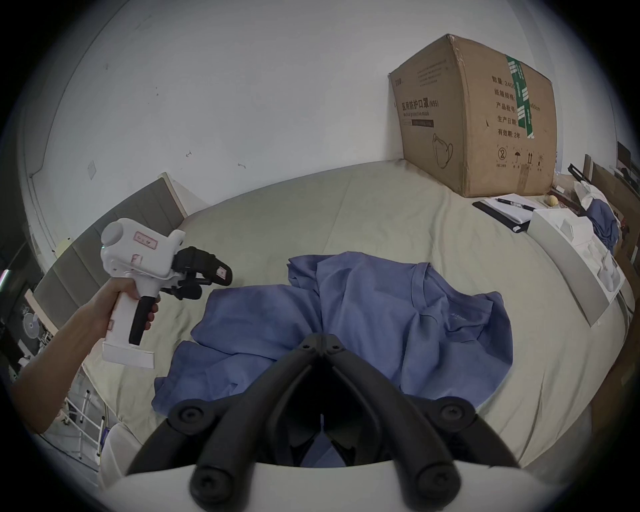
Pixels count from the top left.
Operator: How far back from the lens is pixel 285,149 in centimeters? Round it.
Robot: 93 cm
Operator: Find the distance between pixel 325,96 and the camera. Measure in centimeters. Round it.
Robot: 75 cm
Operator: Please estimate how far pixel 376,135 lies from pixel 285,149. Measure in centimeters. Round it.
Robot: 51 cm
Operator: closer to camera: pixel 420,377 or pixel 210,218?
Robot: pixel 420,377
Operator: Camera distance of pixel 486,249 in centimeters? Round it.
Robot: 27 cm
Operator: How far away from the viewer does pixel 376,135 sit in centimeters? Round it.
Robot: 86 cm
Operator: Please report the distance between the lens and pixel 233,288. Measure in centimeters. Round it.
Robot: 33 cm
